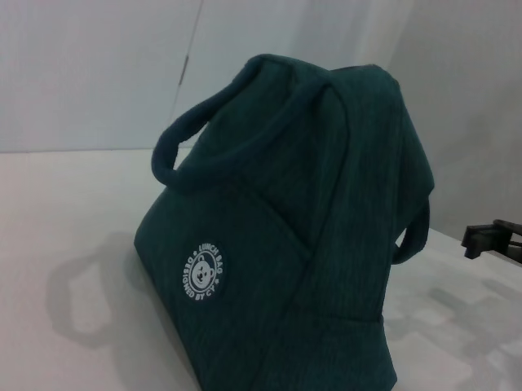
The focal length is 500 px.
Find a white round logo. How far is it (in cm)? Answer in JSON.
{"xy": [204, 266], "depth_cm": 32.2}
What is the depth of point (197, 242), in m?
0.331
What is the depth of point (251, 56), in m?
0.842
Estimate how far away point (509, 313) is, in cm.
61.9
